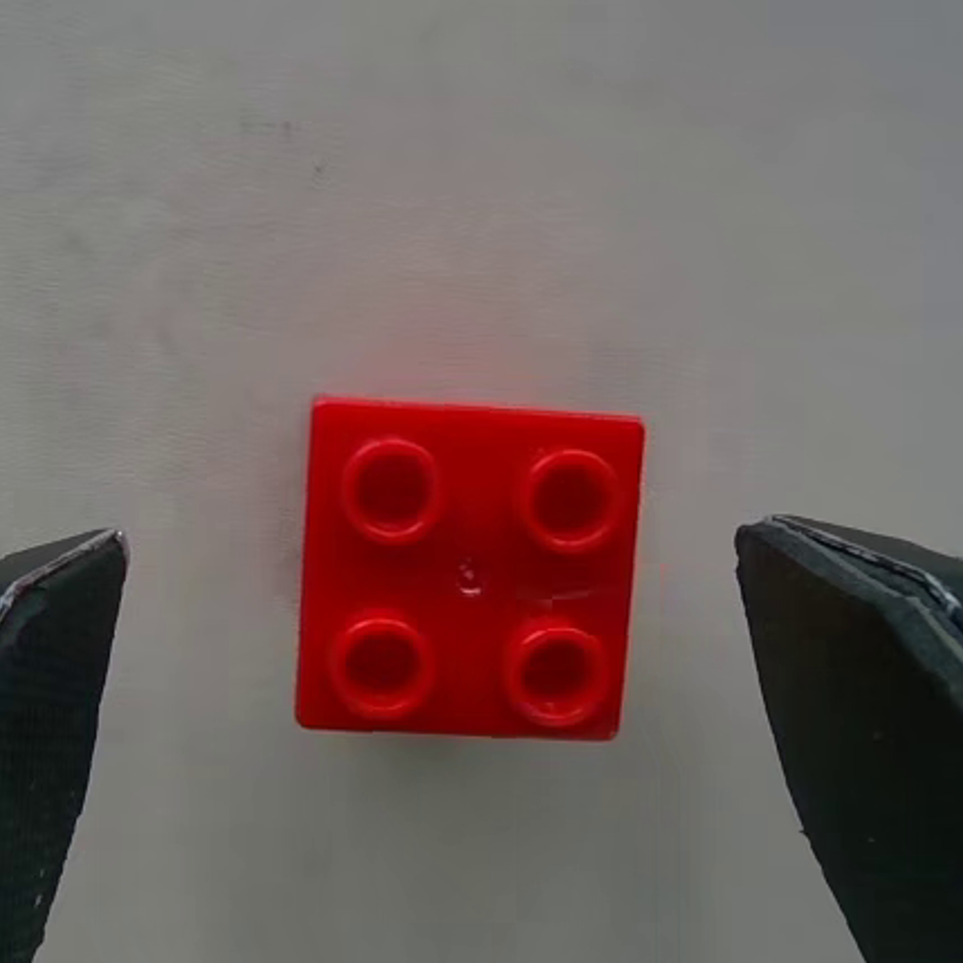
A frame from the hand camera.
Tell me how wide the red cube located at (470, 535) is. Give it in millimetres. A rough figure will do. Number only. 37
